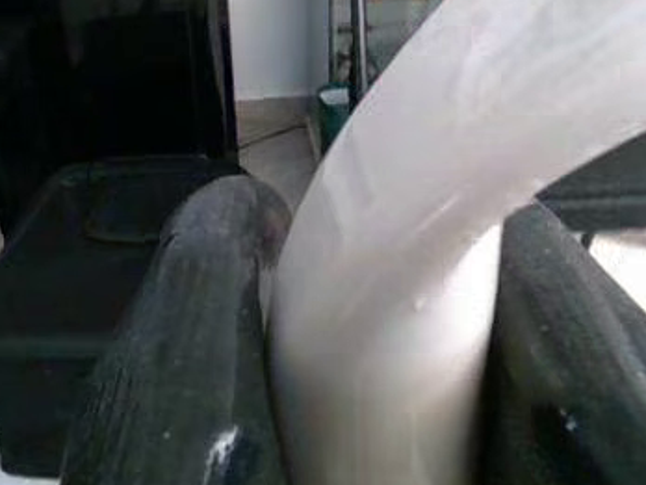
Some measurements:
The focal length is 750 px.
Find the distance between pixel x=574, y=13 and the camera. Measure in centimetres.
9 centimeters
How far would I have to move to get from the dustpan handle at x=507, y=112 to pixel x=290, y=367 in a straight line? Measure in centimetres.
4 centimeters
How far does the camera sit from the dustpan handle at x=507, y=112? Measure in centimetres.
9 centimeters
